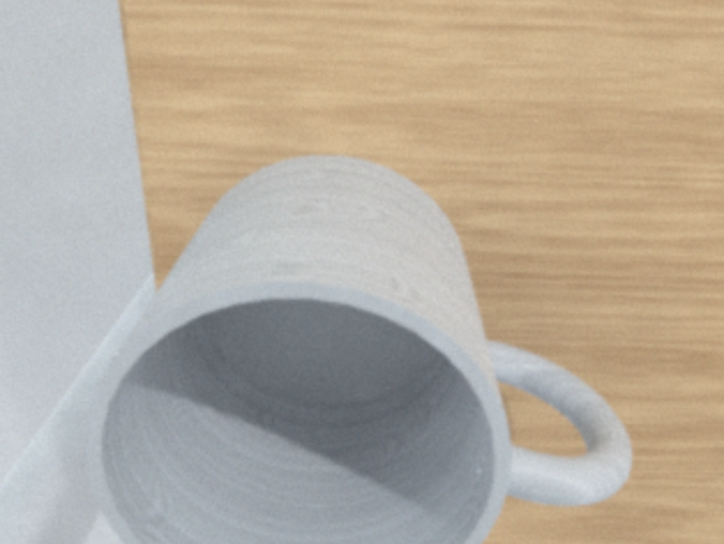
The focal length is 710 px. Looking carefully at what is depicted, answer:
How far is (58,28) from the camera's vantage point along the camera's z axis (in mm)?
1020

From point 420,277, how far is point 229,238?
38 mm

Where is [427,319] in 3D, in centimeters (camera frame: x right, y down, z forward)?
(1.1, 0.8, 11.6)

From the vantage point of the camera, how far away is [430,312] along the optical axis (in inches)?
4.71

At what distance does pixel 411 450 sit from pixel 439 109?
0.281 ft

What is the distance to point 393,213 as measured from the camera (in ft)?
0.51

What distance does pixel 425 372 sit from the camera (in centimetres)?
20.1

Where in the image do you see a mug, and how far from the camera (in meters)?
[323,402], 0.209 meters

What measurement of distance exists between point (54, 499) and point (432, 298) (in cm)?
59.2

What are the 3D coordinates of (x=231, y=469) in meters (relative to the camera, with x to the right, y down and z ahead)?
(-0.031, 0.048, 0.173)

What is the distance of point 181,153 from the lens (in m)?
0.18

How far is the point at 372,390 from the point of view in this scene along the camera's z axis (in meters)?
0.21

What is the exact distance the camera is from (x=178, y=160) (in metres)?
0.18

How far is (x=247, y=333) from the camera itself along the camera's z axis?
20.0cm
